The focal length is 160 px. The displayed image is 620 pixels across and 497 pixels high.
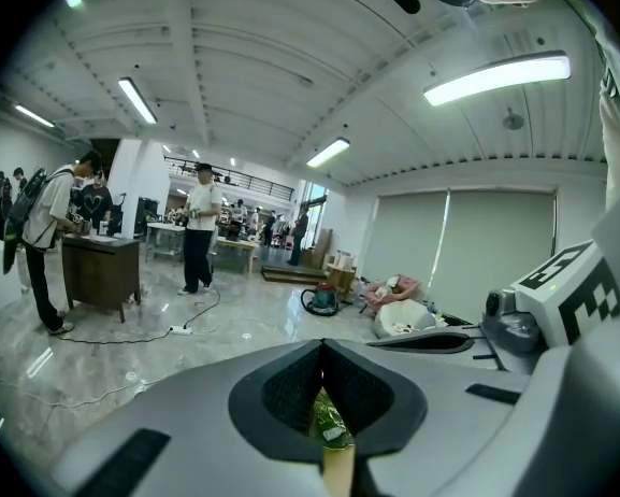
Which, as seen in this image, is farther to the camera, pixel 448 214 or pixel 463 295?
pixel 448 214

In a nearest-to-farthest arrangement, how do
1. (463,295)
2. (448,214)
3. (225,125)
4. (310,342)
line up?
(310,342) → (463,295) → (448,214) → (225,125)

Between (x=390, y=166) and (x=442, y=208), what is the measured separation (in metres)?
1.304

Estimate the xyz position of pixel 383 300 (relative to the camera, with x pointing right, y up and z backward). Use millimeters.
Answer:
(1132, -808, -2304)

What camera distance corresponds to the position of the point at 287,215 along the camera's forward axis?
5868 mm

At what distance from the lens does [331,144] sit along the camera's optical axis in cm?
221.8

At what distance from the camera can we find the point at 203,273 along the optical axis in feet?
7.011

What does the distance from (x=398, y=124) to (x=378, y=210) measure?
7.173ft

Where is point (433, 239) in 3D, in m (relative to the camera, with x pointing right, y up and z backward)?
(2.182, 0.188, -2.442)

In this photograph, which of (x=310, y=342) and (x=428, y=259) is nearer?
(x=310, y=342)

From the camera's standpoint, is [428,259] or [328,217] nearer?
[428,259]

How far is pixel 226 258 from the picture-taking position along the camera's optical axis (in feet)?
12.322

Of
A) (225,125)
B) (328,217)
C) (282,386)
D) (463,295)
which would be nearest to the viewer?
(282,386)

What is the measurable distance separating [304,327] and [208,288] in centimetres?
168.7

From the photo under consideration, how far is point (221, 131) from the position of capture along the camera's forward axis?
111.24 inches

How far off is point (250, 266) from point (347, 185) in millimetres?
3503

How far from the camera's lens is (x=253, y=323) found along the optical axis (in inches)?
71.79

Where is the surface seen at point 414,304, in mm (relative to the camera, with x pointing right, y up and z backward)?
(1591, -857, -2122)

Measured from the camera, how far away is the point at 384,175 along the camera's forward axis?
3.389 meters

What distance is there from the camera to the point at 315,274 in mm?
4083

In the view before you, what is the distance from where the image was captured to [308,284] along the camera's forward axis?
3.873m

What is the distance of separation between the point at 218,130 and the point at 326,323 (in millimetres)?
4183

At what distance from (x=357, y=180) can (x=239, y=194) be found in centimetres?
374.2
